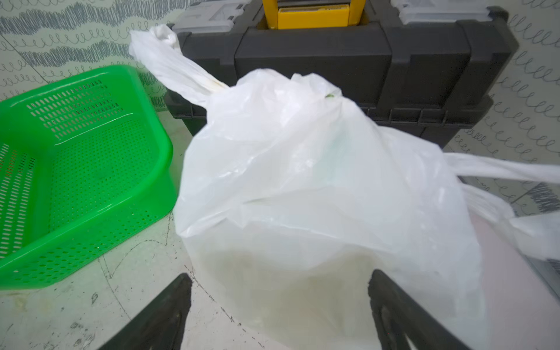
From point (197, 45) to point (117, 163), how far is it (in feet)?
0.915

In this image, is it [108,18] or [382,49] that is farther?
[108,18]

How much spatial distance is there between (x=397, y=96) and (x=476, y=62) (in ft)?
0.224

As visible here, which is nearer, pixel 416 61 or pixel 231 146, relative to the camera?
pixel 231 146

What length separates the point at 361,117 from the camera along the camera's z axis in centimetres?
10.8

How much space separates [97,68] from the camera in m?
0.417

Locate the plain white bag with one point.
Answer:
(318, 182)

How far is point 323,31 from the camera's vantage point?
8.29 inches

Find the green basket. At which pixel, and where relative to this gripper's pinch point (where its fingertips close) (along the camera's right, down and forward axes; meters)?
(75, 103), offset (-0.416, -0.180, 0.307)

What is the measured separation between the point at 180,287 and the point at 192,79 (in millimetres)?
113

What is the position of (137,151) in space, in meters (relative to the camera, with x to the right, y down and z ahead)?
(-0.276, -0.037, 0.386)

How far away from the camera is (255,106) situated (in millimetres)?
117

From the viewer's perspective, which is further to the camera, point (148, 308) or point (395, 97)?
point (395, 97)

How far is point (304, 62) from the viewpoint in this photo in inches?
8.54

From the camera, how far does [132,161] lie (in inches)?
14.56

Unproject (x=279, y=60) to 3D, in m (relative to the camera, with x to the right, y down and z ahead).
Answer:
(0.002, -0.115, 0.219)

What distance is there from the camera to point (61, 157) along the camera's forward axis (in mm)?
392

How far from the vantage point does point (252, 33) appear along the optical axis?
0.732ft

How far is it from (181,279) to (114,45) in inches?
19.71
